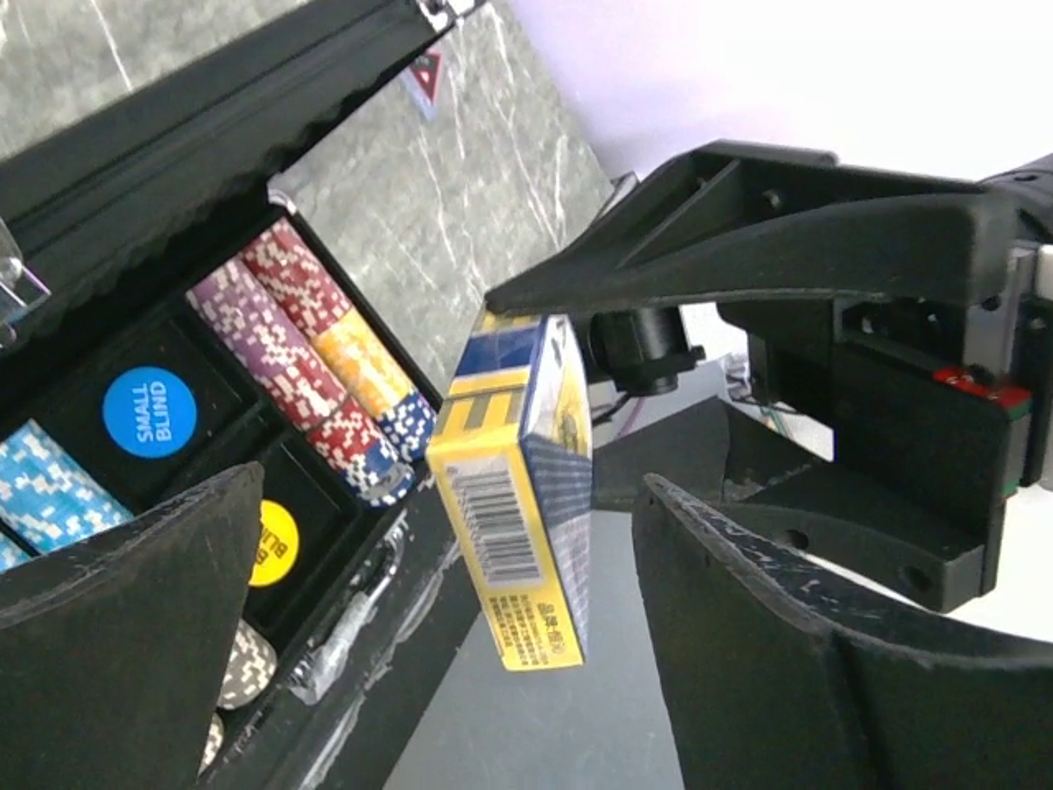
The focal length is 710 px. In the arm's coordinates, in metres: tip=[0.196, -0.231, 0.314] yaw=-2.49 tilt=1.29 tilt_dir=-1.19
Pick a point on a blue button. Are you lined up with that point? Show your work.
Blue button: at (148, 402)
Going straight down, the gripper lands at: (444, 482)
Error right in the image ≈ 0.027 m (measured parallel to the ground, though from here the point appears left of the landing spot)
Error up in the image ≈ 0.083 m
Image right, in the arm's axes = (cos(yaw), sin(yaw)) = (cos(-2.49), sin(-2.49)) = (-0.795, -0.606)
Image up, in the arm's axes = (-sin(yaw), cos(yaw)) = (0.606, -0.795)
Move = error right × image right + error up × image up = 0.027 × (-0.795, -0.606) + 0.083 × (0.606, -0.795) = (0.029, -0.082) m
Target = tip + move = (0.196, -0.231) + (0.029, -0.082) = (0.225, -0.313) m
Distance to move = √(0.029² + (-0.082)²) = 0.087 m
Lined up (within 0.02 m)? 0.087 ≥ 0.02, so no
